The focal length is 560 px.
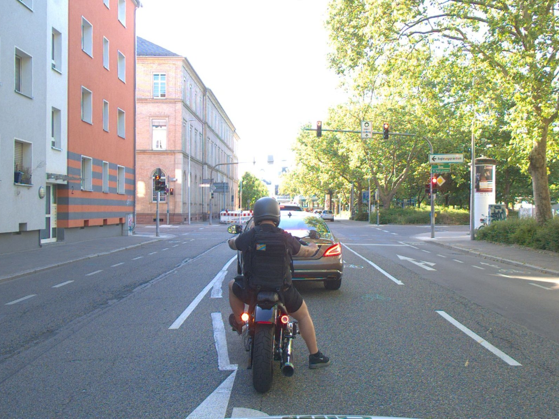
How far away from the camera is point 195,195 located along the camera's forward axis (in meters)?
55.4

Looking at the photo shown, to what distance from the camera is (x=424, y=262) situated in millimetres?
16494

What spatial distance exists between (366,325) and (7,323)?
16.3 ft

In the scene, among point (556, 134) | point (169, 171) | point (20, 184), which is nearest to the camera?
point (20, 184)

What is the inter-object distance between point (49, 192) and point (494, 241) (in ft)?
59.3

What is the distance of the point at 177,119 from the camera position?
159ft

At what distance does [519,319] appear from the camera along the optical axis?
801 cm

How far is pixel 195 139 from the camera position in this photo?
5671 centimetres

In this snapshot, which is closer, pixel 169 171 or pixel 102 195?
pixel 102 195

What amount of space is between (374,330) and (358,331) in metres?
0.21

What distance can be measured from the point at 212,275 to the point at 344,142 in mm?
47773

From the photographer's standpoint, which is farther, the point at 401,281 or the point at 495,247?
the point at 495,247

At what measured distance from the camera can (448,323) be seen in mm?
7588

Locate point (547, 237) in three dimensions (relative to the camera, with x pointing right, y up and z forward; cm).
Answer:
(919, -92, 1907)

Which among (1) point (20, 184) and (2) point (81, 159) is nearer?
(1) point (20, 184)

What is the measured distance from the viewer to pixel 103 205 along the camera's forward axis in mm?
26086

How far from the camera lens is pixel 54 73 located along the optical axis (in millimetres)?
20765

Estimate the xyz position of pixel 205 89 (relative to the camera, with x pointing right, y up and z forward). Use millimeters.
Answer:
(-7796, 12133, 59852)

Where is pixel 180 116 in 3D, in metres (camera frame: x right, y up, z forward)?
(-8.41, 7.60, 48.37)

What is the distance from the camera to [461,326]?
747 centimetres

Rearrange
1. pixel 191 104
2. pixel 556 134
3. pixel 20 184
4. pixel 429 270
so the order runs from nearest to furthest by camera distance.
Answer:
1. pixel 429 270
2. pixel 20 184
3. pixel 556 134
4. pixel 191 104

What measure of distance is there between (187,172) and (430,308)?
4407cm

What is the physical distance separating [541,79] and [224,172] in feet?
211
